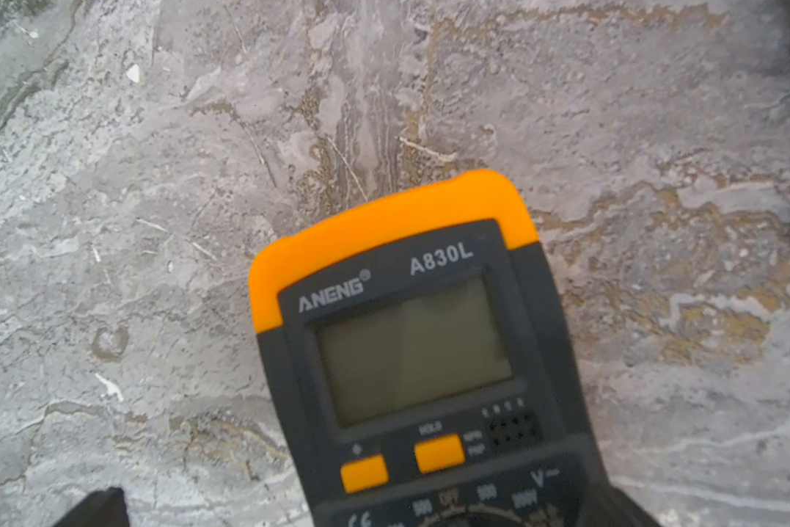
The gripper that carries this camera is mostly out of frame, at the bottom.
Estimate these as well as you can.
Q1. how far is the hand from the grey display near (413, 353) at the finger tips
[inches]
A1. Distance is 1.4 inches.

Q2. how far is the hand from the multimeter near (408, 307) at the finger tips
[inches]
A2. Distance is 1.7 inches.

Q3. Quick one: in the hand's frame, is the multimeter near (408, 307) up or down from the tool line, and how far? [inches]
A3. It's 0.9 inches up in the gripper's frame.

